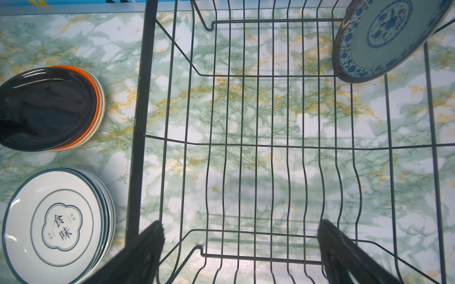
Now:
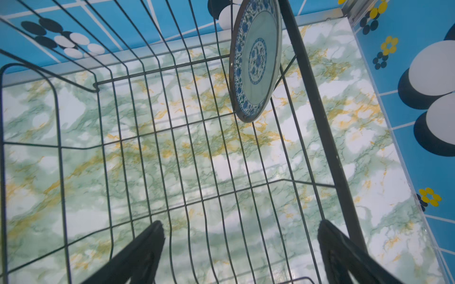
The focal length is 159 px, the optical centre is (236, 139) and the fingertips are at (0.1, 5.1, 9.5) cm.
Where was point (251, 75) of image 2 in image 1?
[372, 39]
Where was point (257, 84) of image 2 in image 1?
[379, 48]
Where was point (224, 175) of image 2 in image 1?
[307, 133]
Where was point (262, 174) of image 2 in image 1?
[345, 142]
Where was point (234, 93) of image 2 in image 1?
[337, 58]
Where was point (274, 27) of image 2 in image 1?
out of view
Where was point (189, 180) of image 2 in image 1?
[274, 128]
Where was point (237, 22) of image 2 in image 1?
out of view
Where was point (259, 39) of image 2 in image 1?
[401, 0]
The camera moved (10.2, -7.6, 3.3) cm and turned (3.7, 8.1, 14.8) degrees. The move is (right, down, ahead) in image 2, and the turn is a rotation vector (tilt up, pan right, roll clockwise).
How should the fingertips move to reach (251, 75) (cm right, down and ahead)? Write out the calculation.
Same point in image 1: (372, 39)
Lens distortion: small
With the camera's turn undone = (372, 39) rotated by (-3.7, -8.1, -14.8) degrees = (309, 36)
Shift in x = 309 - 251 = 58 px
Pixels from centre = 309 - 236 = 73 px
Depth = (focal length * move right - pixels from centre * move ahead) / shift = (159 * 10.2 - 73 * 3.3) / 58 = (1621.8 - 240.9) / 58 = 1380.9 / 58 = 23.8 cm
Right of the camera ~ 2.3 cm
Down from the camera ~ -8.9 cm
From the fingertips = (right, down, depth) - fingertips = (2.3, -8.9, 23.8) - (0.1, 5.1, 9.5) = (2.2, -14.0, 14.3) cm
Between the fingers? no
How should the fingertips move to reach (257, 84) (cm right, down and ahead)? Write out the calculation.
Same point in image 1: (379, 48)
Lens distortion: small
With the camera's turn undone = (379, 48) rotated by (-3.7, -8.1, -14.8) degrees = (317, 43)
Shift in x = 317 - 257 = 60 px
Pixels from centre = 317 - 236 = 81 px
Depth = (focal length * move right - pixels from centre * move ahead) / shift = (159 * 10.2 - 81 * 3.3) / 60 = (1621.8 - 267.3) / 60 = 1354.5 / 60 = 22.6 cm
Right of the camera ~ 2.9 cm
Down from the camera ~ -7.2 cm
From the fingertips = (right, down, depth) - fingertips = (2.9, -7.2, 22.6) - (0.1, 5.1, 9.5) = (2.8, -12.3, 13.1) cm
Between the fingers? no
